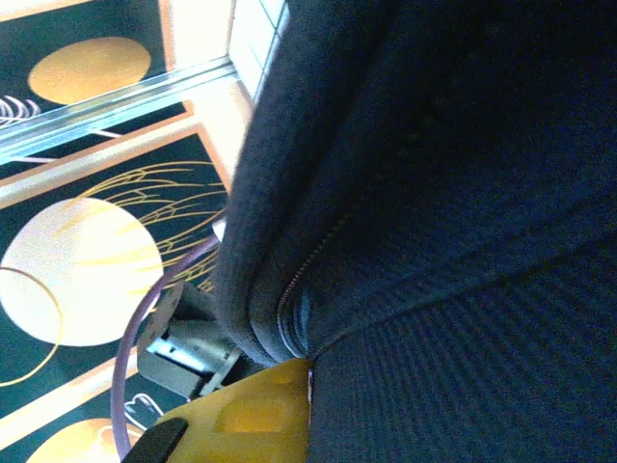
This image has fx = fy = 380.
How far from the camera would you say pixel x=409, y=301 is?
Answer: 0.066 m
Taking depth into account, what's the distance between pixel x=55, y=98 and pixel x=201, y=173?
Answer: 0.255 m
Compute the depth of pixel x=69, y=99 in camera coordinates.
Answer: 0.624 m
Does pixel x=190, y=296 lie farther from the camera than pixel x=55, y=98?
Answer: no
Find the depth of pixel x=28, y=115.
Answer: 0.609 m
